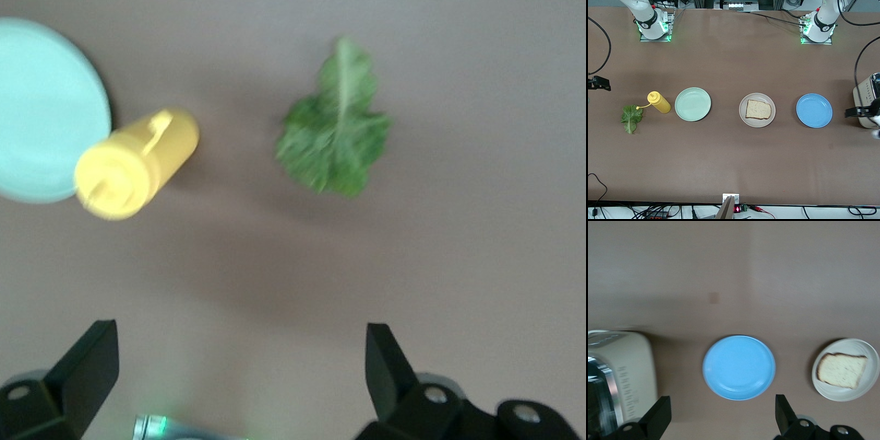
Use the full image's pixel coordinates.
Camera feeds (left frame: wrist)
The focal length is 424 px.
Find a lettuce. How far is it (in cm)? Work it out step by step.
Location: (334, 133)
Edge pixels: (307, 186), (371, 65)
Apparent size = sqrt((371 - 307)**2 + (186 - 65)**2) = 137 px
Actual size ~ 14.9 cm
Depth = focal length * actual size / apparent size = 424 * 14.9 / 137 = 46.1 cm
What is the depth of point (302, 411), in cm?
61.8
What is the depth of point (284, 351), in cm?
58.3
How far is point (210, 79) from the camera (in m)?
0.466
